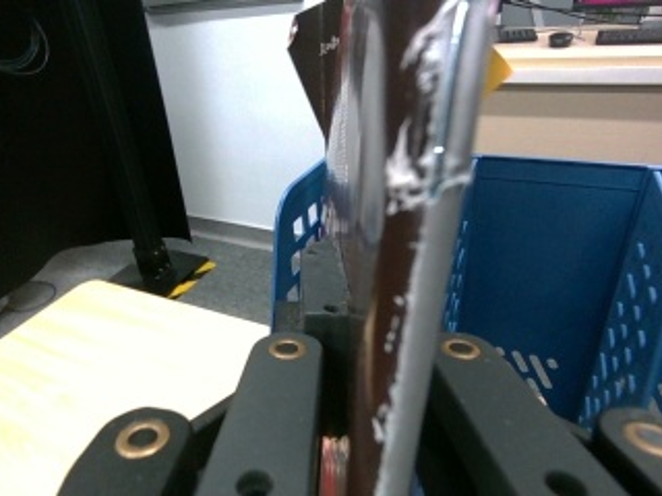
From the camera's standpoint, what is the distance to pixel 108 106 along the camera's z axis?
141.5 centimetres

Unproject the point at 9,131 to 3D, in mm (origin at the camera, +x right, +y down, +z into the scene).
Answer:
(-997, -363, 1328)

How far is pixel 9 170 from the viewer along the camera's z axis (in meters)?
1.36

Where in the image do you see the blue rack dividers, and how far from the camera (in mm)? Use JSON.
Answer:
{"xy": [634, 300], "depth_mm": 218}

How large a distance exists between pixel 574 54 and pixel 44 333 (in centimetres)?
139.4

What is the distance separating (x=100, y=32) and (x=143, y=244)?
73.8 centimetres

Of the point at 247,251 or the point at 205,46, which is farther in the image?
the point at 247,251

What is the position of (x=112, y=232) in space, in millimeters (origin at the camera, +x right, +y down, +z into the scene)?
(-873, -62, 1746)

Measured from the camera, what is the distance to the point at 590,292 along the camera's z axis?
27.0 cm

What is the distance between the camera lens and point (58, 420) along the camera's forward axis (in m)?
0.45

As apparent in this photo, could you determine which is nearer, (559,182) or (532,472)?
(532,472)

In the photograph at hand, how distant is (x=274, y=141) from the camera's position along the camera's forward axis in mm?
1640

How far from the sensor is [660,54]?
1164 millimetres

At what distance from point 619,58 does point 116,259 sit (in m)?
1.82

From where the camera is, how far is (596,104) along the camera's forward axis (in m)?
1.19

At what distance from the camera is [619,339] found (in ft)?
0.77

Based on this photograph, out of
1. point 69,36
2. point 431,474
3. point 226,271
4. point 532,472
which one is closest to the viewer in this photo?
point 532,472

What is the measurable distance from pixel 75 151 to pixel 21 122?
194mm
